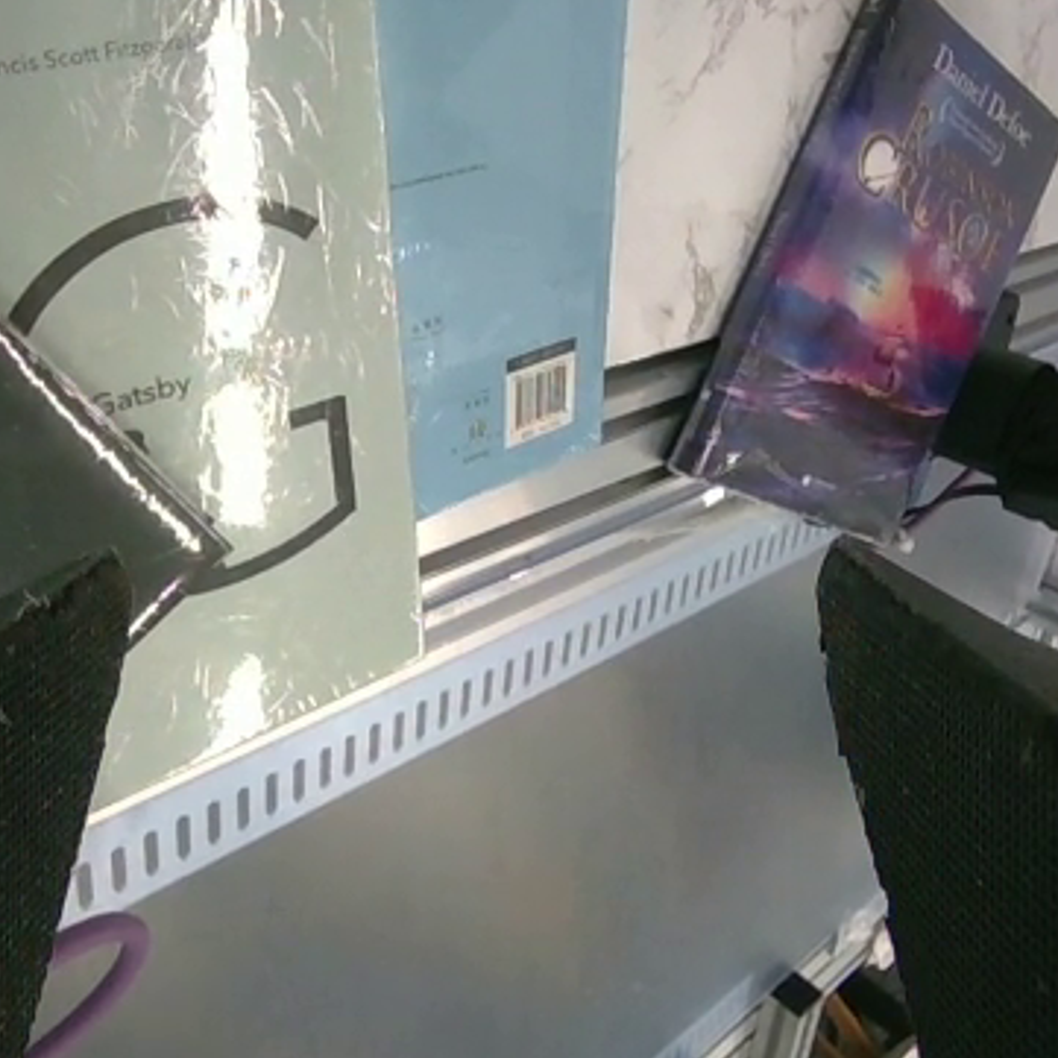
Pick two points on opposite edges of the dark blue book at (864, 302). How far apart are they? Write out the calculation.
Physical size ≈ 21.4 cm
Edges: (777, 503), (977, 43)
Apparent size = sqrt((977 - 777)^2 + (503 - 43)^2) = 502 px
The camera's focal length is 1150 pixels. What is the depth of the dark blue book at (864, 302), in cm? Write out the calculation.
Distance = focal length * physical size / apparent size = 1150 * 21.4 / 502 = 49.0 cm
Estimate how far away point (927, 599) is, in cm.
11.7
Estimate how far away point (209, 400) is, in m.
0.282
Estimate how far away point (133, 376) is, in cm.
26.8
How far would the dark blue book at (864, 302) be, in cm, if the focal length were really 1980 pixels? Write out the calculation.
Distance = focal length * physical size / apparent size = 1980 * 21.4 / 502 = 84.4 cm
